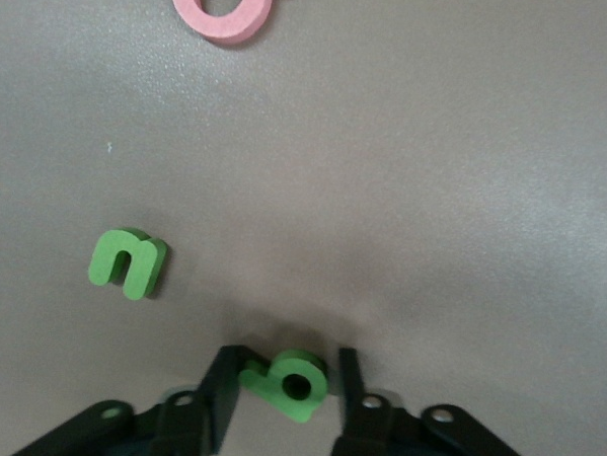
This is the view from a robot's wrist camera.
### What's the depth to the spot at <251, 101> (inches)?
about 5.6in

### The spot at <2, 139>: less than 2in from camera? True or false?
false

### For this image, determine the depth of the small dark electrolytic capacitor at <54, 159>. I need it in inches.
I don't see a small dark electrolytic capacitor.

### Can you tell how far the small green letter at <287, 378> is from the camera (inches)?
about 6.0in

